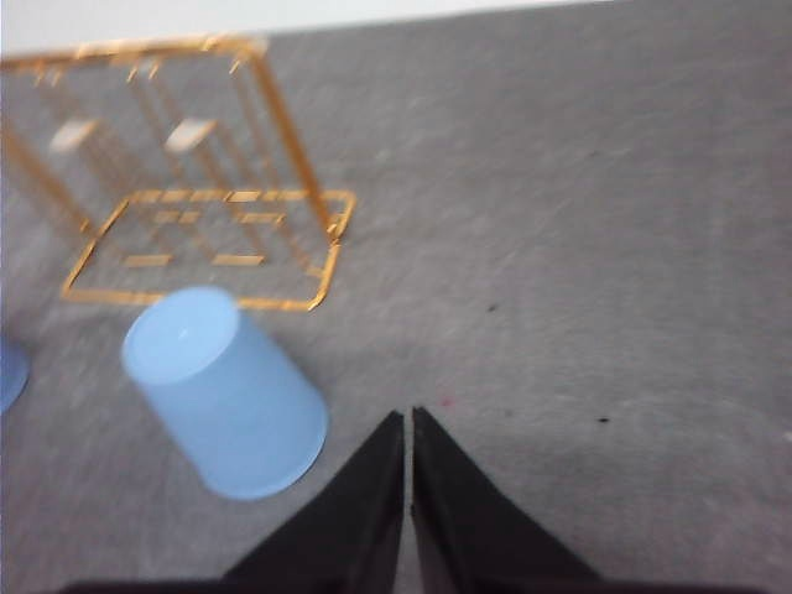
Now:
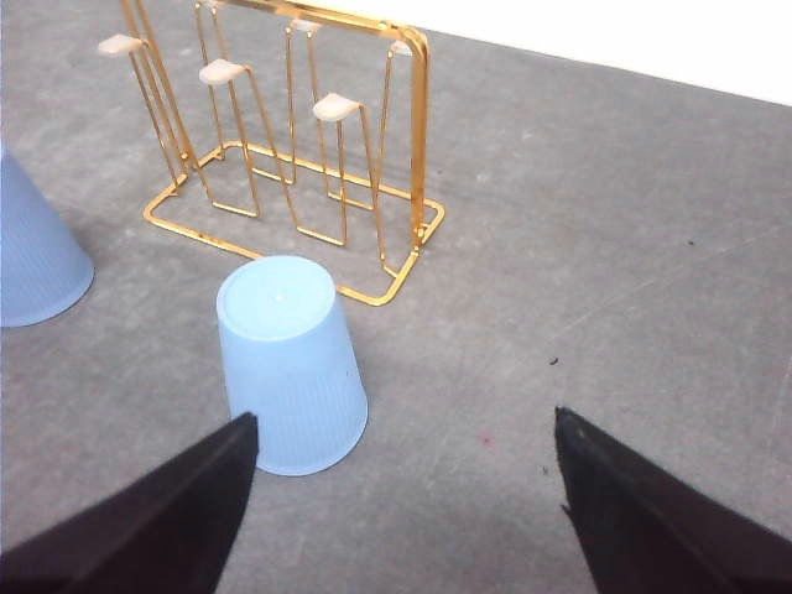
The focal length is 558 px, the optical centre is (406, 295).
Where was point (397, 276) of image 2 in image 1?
[324, 274]
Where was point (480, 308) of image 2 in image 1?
[411, 280]
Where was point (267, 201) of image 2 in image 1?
[179, 243]
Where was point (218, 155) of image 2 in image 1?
[119, 215]
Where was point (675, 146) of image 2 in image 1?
[557, 67]
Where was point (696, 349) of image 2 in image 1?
[621, 252]
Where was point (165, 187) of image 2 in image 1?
[75, 261]
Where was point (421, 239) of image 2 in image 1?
[335, 232]
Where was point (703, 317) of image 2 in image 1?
[621, 220]
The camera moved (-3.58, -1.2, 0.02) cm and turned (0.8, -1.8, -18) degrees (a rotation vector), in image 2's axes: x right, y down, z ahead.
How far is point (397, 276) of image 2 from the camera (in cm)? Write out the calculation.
In image 1: (324, 274)
Lens distortion: small
Without the rotation = (324, 274) rotated by (-0.8, 1.8, 18) degrees = (351, 260)
Disparity in x = 351 - 397 = -46 px
Pixels from centre = 351 - 406 = -55 px
Depth = (focal length × move right - pixels from centre × move ahead) / disparity = (558 × (-3.58) - (-55) × 0.02) / (-46) = (-1997.64 - (-1.1)) / (-46) = -1996.54 / (-46) = 43.4 cm
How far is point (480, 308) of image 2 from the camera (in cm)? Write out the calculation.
In image 1: (411, 280)
Lens distortion: small
Without the rotation = (411, 280) rotated by (-0.8, 1.8, 18) degrees = (431, 293)
Disparity in x = 431 - 480 = -49 px
Pixels from centre = 431 - 406 = 25 px
Depth = (focal length × move right - pixels from centre × move ahead) / disparity = (558 × (-3.58) - 25 × 0.02) / (-49) = (-1997.64 - 0.5) / (-49) = -1998.14 / (-49) = 40.8 cm
